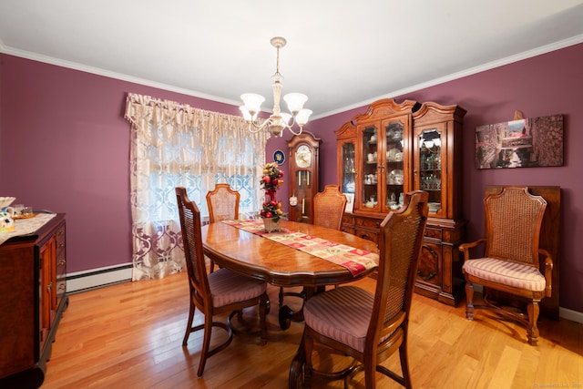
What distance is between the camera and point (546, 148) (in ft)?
7.09

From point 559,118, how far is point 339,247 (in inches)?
91.1

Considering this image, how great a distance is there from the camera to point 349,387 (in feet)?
4.63

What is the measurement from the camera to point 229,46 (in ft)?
7.12

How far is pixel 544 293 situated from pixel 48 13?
4.27m

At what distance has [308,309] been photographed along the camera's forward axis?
4.47 ft

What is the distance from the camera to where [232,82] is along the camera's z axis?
2947mm

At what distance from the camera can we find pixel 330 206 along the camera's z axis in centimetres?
250

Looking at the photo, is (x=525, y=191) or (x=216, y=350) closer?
(x=216, y=350)

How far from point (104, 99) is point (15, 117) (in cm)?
75

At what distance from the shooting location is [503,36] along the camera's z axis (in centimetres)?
202

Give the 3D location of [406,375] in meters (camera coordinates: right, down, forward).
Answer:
(0.61, 0.96, 1.27)

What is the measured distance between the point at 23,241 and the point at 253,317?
1.66m

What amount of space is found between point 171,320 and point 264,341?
0.91 metres

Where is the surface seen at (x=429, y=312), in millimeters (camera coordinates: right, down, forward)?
(1296, 1104, 2252)

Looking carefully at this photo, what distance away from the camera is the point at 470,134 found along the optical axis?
2607mm

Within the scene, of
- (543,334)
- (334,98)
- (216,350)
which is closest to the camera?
(216,350)

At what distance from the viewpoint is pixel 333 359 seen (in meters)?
1.65

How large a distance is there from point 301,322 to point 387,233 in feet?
5.07

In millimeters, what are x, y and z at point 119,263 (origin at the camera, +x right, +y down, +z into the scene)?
(-2041, 823, 2850)

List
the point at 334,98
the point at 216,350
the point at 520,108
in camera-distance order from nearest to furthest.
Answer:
1. the point at 216,350
2. the point at 520,108
3. the point at 334,98

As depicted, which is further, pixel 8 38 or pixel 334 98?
pixel 334 98

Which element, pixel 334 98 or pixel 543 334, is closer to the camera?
pixel 543 334
